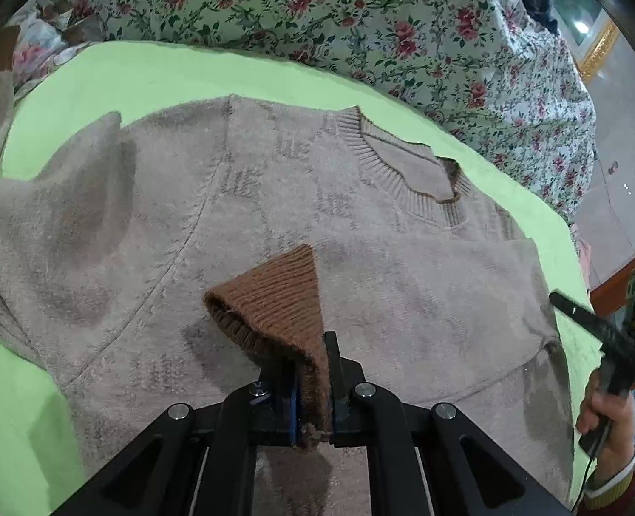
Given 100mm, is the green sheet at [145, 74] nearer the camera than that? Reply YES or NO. NO
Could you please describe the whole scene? A greyish-beige knitted sweater is spread out on a light green surface, with floral-patterned fabric behind it. A black gripper in the foreground is holding a brown ribbed piece of knit. At the right, a person's hand is holding a black device.
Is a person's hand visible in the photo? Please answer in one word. Yes
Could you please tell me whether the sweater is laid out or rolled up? The sweater is laid out, with some creases and folds in it.
